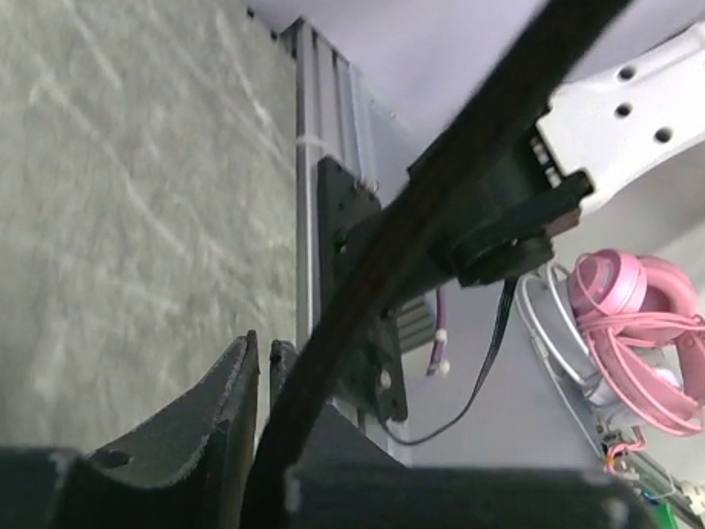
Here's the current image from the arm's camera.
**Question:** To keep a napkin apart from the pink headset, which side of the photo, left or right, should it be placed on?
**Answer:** left

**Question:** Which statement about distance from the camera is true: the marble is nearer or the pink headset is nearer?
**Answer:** the marble is nearer

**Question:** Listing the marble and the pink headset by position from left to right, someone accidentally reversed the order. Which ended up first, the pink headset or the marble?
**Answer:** the pink headset

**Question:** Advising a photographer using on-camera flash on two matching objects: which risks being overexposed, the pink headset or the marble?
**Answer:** the marble

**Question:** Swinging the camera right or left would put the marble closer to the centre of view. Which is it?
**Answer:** left

